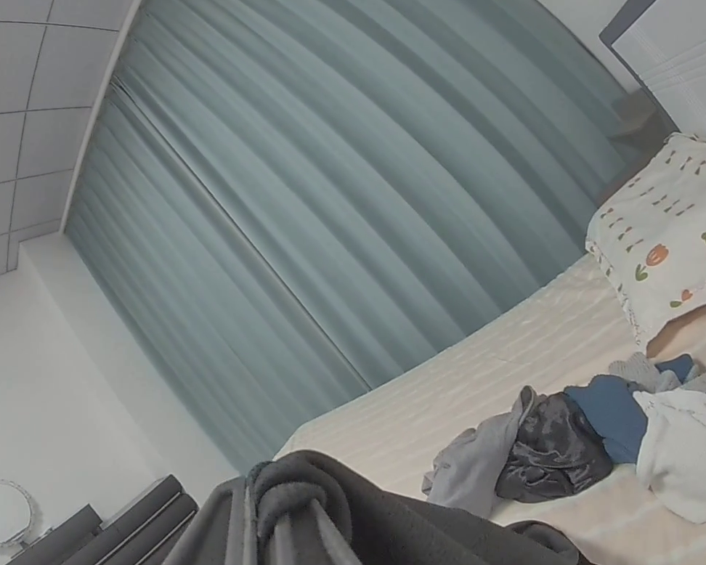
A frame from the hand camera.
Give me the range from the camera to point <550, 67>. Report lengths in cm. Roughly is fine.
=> ~128 centimetres
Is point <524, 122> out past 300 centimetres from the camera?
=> no
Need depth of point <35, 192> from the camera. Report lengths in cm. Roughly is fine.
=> ~219 centimetres
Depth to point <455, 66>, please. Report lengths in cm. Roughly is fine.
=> ~139 centimetres
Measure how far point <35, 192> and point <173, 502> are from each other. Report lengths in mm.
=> ~2667 millimetres
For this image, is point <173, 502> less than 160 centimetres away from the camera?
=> no
